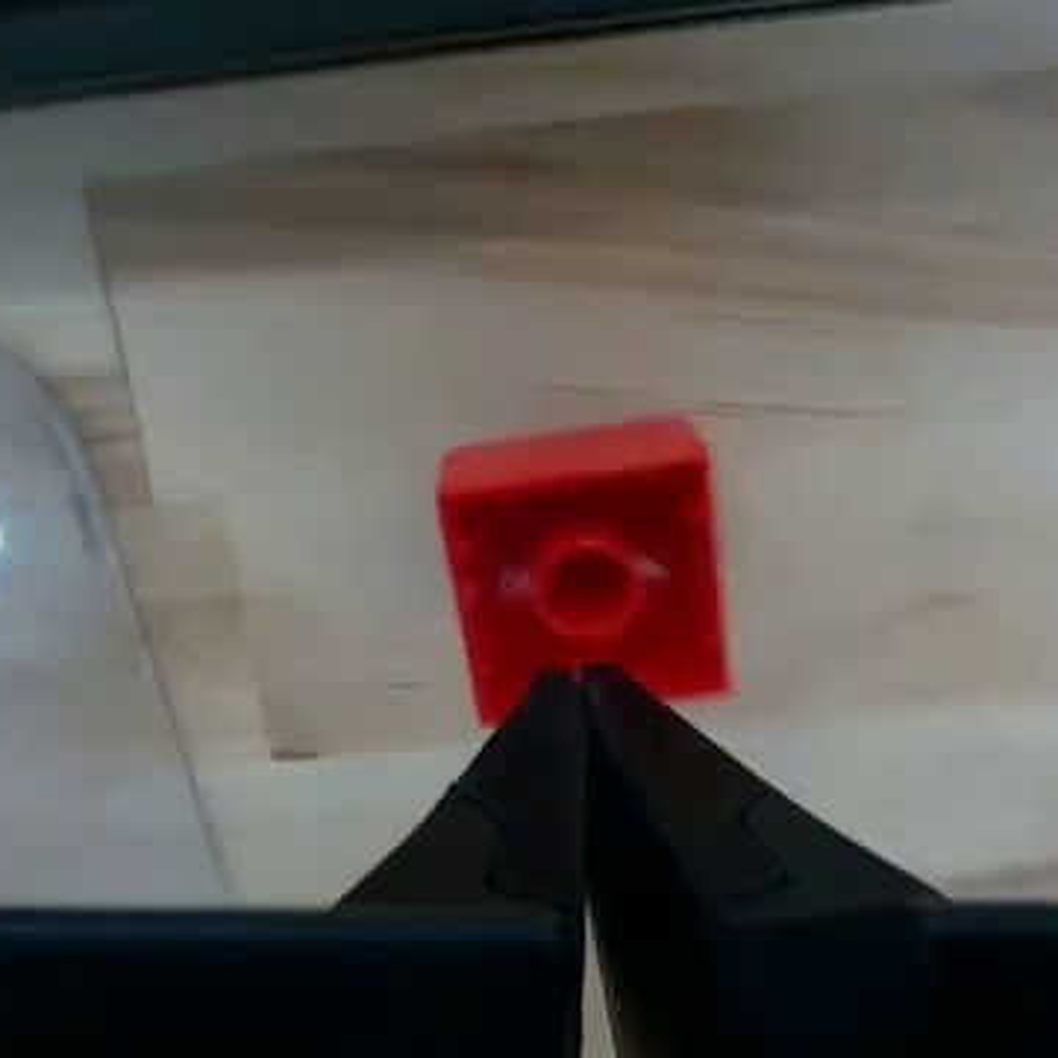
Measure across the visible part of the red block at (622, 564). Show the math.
Real size ≈ 3.1 cm
Endpoints: (456, 588), (715, 551)
Size in pixels = sqrt((715 - 456)^2 + (588 - 551)^2) = 262 px
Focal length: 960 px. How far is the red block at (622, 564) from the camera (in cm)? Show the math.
Distance from the camera = focal length * real size / size in pixels = 960 * 3.1 / 262 = 11.4 cm
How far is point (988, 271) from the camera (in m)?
0.12
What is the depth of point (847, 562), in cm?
13.6
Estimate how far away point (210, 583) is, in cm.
13.9
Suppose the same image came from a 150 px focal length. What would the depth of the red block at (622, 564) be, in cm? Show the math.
Distance from the camera = focal length * real size / size in pixels = 150 * 3.1 / 262 = 1.8 cm
